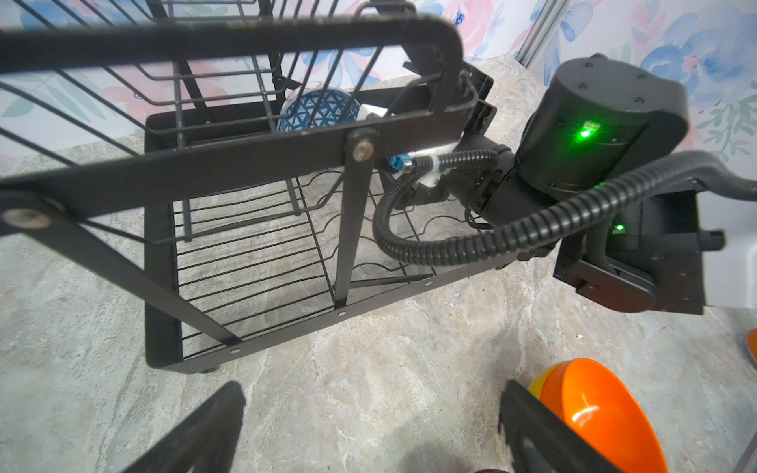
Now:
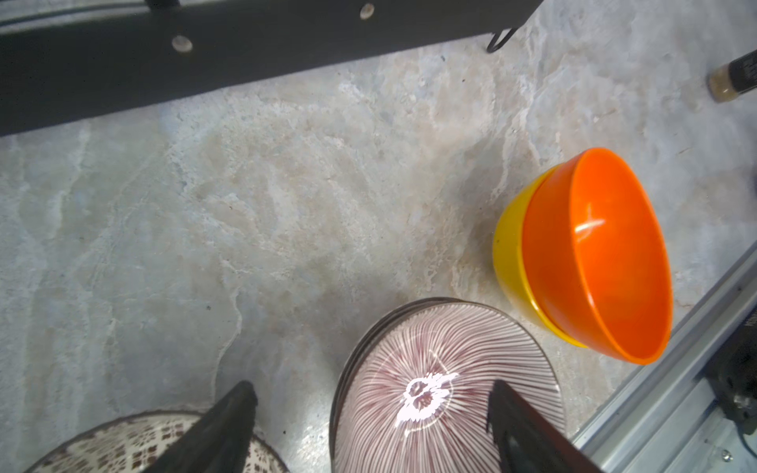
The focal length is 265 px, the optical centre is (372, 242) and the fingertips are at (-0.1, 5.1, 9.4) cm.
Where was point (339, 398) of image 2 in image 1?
out of view
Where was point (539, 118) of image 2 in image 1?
[540, 311]
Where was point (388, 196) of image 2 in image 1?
[442, 376]
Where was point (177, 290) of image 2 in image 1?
[310, 453]
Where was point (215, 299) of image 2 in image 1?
[333, 461]
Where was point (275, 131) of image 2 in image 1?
[369, 334]
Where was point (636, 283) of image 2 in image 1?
[638, 459]
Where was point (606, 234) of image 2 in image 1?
[602, 417]
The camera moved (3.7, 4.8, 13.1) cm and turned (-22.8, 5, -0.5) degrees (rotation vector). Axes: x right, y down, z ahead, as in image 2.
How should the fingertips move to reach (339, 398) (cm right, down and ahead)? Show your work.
In image 1: out of view, so can't triangulate
Depth ≈ 12.3 cm
Right of the camera ≈ -1.5 cm
Down from the camera ≈ 6.8 cm
From the fingertips = (right, down, depth) - fingertips = (-1.5, 6.8, 12.3) - (-0.1, 5.1, 9.4) = (-1.4, 1.7, 2.9) cm
Between the fingers? no
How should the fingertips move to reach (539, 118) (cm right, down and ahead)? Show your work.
In image 1: (540, 311)
Lens distortion: small, but non-square pixels can throw off triangulation
Depth ≈ 24.5 cm
Right of the camera ≈ 15.5 cm
Down from the camera ≈ -10.7 cm
From the fingertips = (right, down, depth) - fingertips = (15.5, -10.7, 24.5) - (-0.1, 5.1, 9.4) = (15.6, -15.8, 15.1) cm
Between the fingers? no
